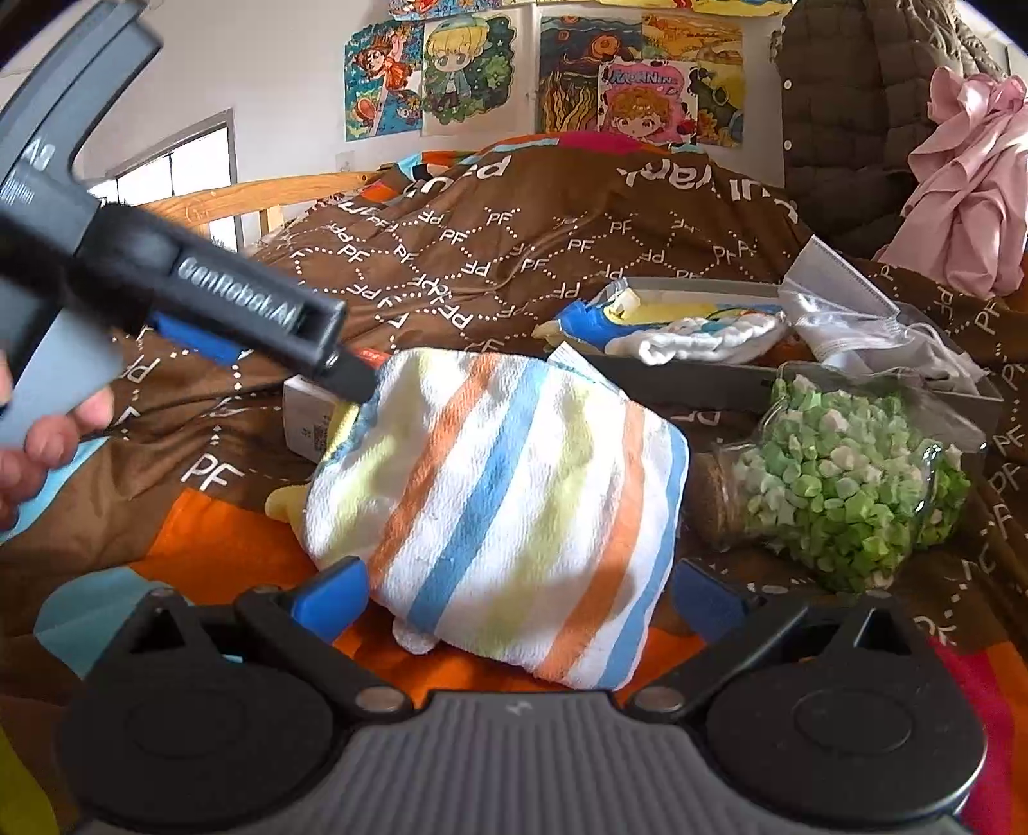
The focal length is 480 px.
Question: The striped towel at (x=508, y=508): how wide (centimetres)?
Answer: 14.8 cm

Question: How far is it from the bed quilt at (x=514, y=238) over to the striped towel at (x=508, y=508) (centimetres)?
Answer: 54.9 cm

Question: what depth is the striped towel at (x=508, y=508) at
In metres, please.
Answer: 0.165 m

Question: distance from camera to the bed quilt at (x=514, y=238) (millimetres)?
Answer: 618 mm

